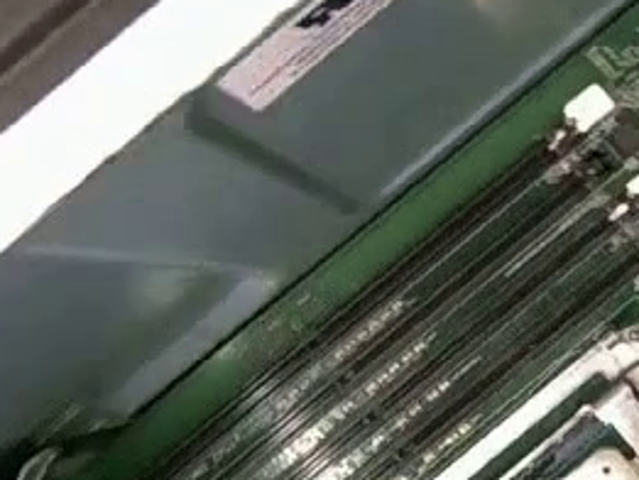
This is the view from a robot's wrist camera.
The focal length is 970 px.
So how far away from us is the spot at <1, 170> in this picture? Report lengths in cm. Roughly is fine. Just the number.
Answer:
8
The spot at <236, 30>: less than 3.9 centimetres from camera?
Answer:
nope
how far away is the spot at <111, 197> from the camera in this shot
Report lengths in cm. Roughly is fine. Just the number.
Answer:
11
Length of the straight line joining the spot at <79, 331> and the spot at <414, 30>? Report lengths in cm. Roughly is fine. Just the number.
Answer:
7
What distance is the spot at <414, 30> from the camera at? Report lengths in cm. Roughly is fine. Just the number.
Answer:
13
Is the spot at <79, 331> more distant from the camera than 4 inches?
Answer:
yep
